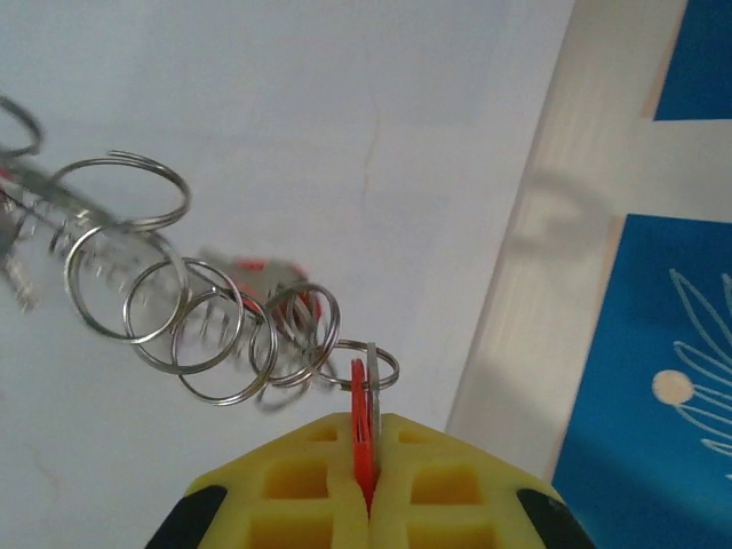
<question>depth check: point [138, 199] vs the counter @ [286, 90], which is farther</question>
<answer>The counter @ [286, 90].</answer>
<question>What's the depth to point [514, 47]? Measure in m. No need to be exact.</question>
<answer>0.51 m.</answer>
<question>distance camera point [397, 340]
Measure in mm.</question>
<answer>448 mm.</answer>
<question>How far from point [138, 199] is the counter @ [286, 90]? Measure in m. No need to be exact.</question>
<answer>0.12 m.</answer>
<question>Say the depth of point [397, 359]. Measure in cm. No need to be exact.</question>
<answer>45 cm.</answer>
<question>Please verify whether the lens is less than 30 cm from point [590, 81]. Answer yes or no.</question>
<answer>No.</answer>
